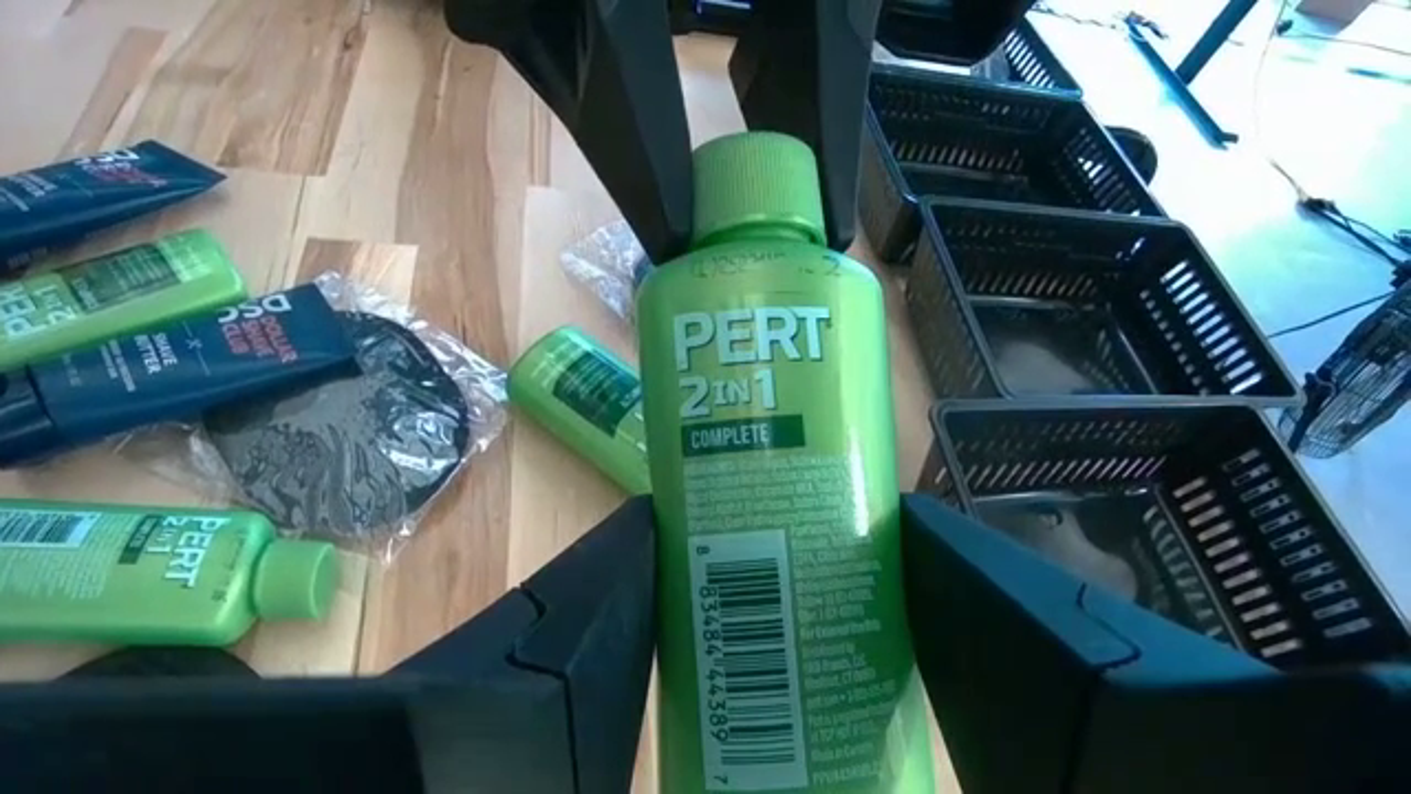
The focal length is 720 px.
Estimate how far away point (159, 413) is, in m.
0.222
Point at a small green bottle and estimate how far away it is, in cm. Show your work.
Position in the image: (576, 387)
Opposite edges: (569, 444), (628, 367)
Apparent size = sqrt((628 - 569)^2 + (444 - 367)^2) = 97 px
Real size ≈ 3.6 cm
Distance from the camera = focal length * real size / apparent size = 720 * 3.6 / 97 = 26.7 cm
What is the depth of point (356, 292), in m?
0.283
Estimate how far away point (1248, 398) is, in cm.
29.4
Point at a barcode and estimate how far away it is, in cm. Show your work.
Position in the image: (746, 669)
Opposite edges: (697, 666), (794, 657)
Apparent size = sqrt((794 - 697)^2 + (666 - 657)^2) = 97 px
Real size ≈ 1.2 cm
Distance from the camera = focal length * real size / apparent size = 720 * 1.2 / 97 = 8.9 cm
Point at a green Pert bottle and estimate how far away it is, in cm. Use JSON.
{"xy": [790, 682], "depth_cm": 8.8}
